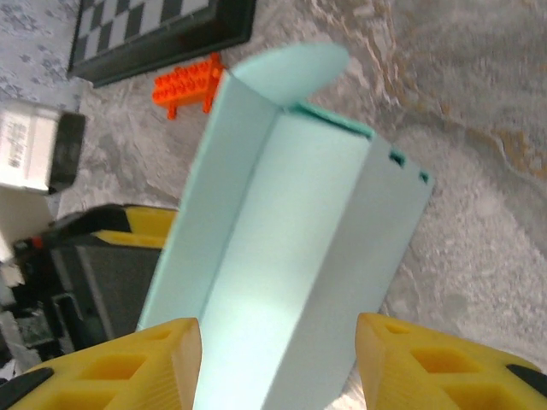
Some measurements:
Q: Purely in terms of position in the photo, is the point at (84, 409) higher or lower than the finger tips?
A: lower
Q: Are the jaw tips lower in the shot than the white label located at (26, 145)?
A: yes
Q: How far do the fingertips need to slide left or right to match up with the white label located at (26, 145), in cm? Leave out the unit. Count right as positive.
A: -11.5
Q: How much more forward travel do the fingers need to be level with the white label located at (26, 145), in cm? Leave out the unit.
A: 8.0
